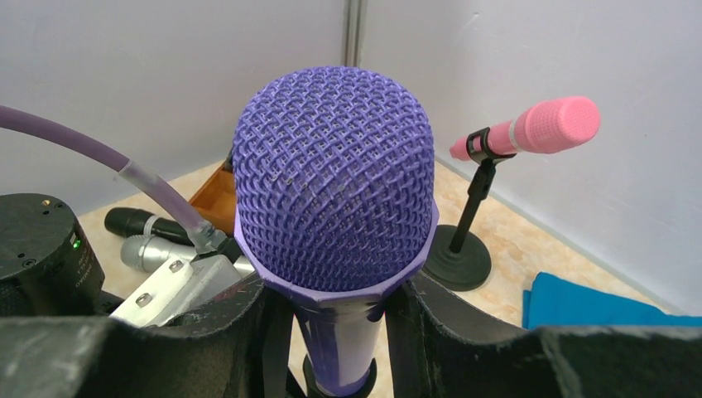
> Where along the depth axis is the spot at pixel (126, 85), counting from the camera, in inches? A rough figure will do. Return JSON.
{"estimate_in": 21}
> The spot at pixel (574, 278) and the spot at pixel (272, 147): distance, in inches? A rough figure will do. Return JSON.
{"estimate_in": 22}
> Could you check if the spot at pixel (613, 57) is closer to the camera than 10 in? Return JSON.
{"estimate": false}
